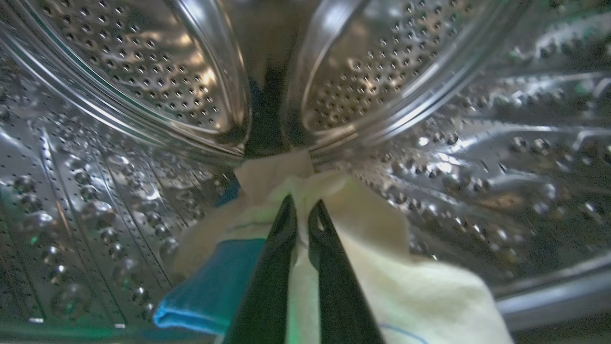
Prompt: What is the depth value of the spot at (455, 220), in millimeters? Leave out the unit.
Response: 234

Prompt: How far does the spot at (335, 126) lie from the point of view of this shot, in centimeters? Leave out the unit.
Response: 33.8

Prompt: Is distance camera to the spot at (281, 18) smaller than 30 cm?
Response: Yep.

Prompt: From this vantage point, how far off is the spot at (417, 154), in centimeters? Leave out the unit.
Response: 28.9

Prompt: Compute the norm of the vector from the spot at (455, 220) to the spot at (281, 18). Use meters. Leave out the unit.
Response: 0.269

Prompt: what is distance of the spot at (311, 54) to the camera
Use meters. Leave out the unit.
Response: 0.262

